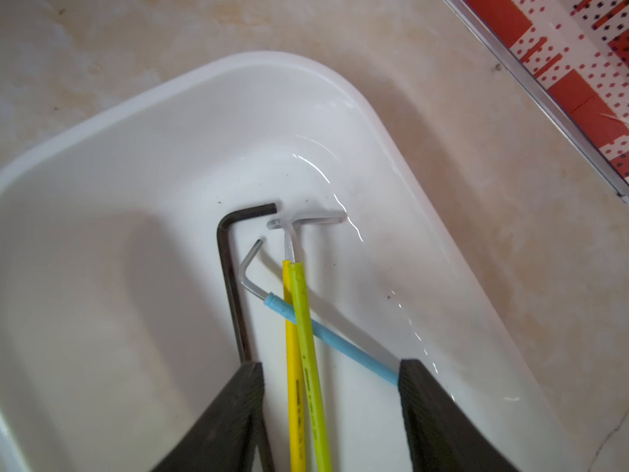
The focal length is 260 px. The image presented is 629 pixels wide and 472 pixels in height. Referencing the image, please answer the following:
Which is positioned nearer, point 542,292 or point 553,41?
point 542,292

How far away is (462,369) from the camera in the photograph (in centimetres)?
15.3

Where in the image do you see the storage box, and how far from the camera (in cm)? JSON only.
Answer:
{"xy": [70, 172], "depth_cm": 10.9}

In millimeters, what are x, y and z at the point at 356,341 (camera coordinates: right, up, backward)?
(27, -61, -163)

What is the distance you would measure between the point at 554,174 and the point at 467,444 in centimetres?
22.2

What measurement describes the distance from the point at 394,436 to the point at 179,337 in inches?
5.46

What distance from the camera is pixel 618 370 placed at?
0.594 ft

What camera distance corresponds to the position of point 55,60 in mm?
166

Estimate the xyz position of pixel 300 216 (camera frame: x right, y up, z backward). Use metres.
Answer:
(-0.008, 0.012, -0.166)

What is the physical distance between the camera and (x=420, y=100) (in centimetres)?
19.1

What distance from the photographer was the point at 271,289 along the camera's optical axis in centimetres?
16.2

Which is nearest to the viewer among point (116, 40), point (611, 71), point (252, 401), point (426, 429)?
point (426, 429)

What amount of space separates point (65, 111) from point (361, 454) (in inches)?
10.22

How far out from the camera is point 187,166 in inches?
5.81

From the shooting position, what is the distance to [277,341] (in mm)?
159

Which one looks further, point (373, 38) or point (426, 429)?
point (373, 38)

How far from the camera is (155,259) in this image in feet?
0.512

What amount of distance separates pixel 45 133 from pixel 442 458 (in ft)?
0.779
